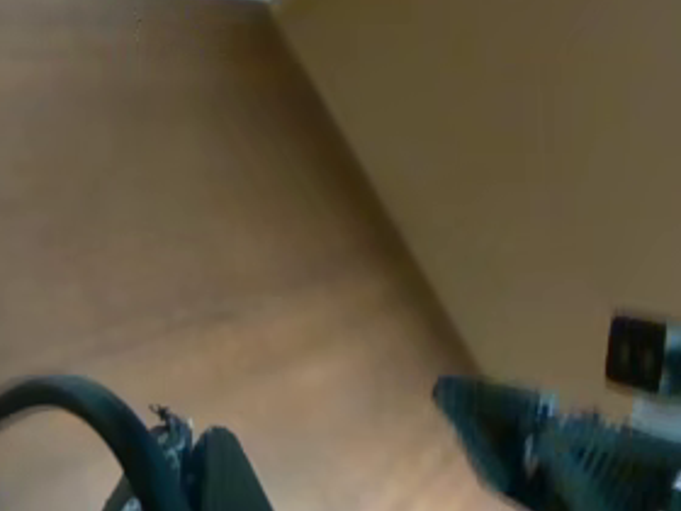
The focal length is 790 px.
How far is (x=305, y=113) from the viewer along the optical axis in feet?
3.568

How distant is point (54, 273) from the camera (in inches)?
24.40

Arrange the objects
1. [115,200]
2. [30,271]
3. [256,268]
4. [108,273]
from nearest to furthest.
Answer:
1. [30,271]
2. [108,273]
3. [115,200]
4. [256,268]

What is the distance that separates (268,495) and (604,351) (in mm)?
524

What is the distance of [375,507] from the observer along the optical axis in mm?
810

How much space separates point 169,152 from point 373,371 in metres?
0.337

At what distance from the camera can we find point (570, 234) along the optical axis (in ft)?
3.409

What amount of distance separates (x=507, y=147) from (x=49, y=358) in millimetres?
675

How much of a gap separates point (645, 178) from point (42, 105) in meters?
0.696

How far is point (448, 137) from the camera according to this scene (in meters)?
1.084

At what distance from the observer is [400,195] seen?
3.699ft

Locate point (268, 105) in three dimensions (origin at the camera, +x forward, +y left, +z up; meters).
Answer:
(1.026, 0.096, 0.196)

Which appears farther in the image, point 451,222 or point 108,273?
point 451,222

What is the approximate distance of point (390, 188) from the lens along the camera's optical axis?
113.1cm

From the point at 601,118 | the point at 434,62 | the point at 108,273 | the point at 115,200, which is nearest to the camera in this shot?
the point at 108,273

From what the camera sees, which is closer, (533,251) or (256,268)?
(256,268)

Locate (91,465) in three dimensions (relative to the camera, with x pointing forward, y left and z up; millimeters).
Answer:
(569, 183, -154)

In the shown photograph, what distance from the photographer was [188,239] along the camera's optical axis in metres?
0.771

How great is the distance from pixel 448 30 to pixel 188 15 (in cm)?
34.2

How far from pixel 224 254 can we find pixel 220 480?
73.6cm

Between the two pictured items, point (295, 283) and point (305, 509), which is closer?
point (305, 509)

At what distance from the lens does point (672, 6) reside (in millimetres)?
946

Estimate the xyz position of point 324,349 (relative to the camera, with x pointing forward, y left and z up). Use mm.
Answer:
(865, 21, -99)
